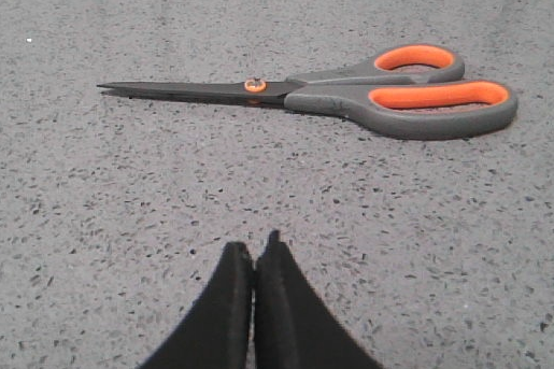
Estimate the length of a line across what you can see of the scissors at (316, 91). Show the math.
Actual size ≈ 19.4 cm
Edge pixels: (110, 91), (511, 91)
Size in the image = 511 − 110 = 401 px
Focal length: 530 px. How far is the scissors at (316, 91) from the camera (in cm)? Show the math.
Distance from the camera = focal length × actual size ÷ size in the image = 530 × 19.4 ÷ 401 = 25.6 cm
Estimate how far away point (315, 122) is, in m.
0.247
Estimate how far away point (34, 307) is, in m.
0.164
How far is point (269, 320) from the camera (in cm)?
8.8
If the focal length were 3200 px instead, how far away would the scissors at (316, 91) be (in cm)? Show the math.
Distance from the camera = focal length × actual size ÷ size in the image = 3200 × 19.4 ÷ 401 = 154.8 cm
